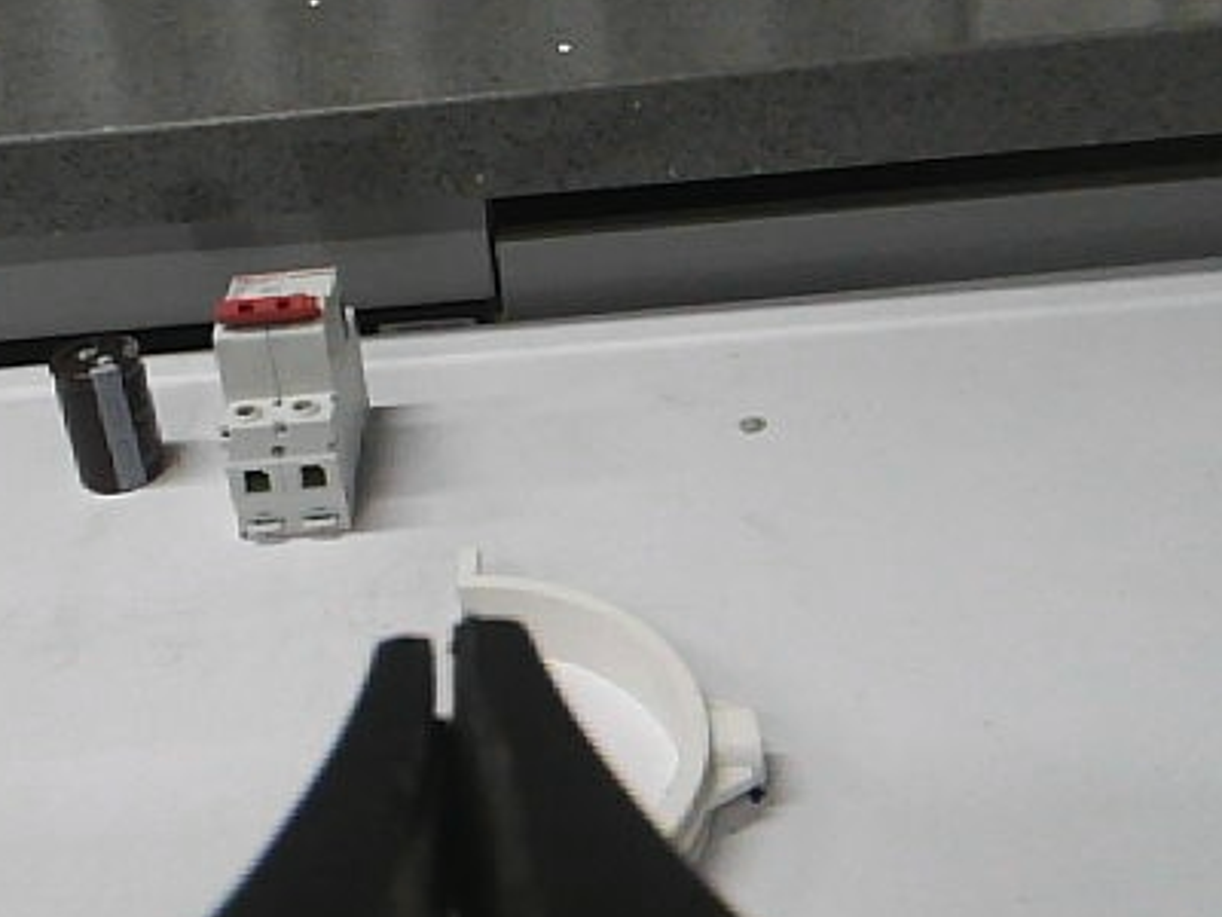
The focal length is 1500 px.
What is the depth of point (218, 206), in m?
0.56
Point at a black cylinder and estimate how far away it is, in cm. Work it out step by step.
Position in the image: (102, 392)
Edges: (90, 340), (128, 491)
Apparent span = √((128 − 90)² + (491 − 340)²) = 156 px
Physical span ≈ 5.2 cm
Distance = focal length × physical span ÷ apparent span = 1500 × 5.2 ÷ 156 = 50.0 cm
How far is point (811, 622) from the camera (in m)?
0.41
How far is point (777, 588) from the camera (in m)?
0.42
